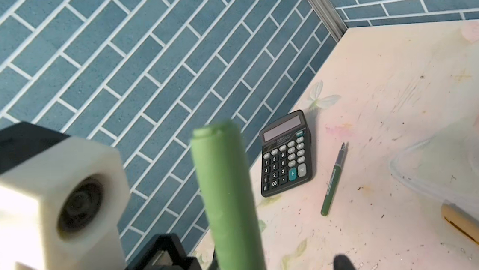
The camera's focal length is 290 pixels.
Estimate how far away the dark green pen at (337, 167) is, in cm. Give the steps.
Real size ~ 12.5 cm
Endpoints: (323, 215), (345, 142)
Apparent size = sqrt((345 - 323)**2 + (215 - 142)**2) = 76 px
Depth = focal length * real size / apparent size = 290 * 12.5 / 76 = 47.7 cm
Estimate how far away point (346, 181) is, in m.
0.471
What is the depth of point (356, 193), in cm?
44.6
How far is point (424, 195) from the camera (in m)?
0.378
